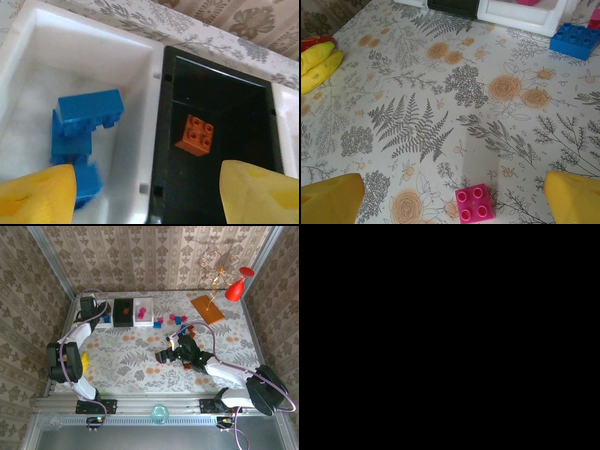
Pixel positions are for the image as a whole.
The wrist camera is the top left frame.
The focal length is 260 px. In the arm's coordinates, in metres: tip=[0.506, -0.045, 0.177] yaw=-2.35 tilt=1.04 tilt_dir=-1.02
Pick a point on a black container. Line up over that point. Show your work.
Black container: at (221, 87)
Spot straight below the gripper: (78, 209)
Gap right in the image ≈ 0.122 m
Gap up in the image ≈ 0.111 m
Image right, in the arm's axes = (cos(yaw), sin(yaw)) = (cos(-2.35), sin(-2.35)) = (-0.703, -0.711)
Image up, in the arm's axes = (-sin(yaw), cos(yaw)) = (0.711, -0.703)
Move = gap right × image right + gap up × image up = 0.122 × (-0.703, -0.711) + 0.111 × (0.711, -0.703) = (-0.007, -0.165) m
Goal = tip + move = (0.506, -0.045) + (-0.007, -0.165) = (0.499, -0.210) m
Length of the move = √((-0.007)² + (-0.165)²) = 0.165 m
Lined up to begin with (within 0.02 m)? 0.165 ≥ 0.02, so no
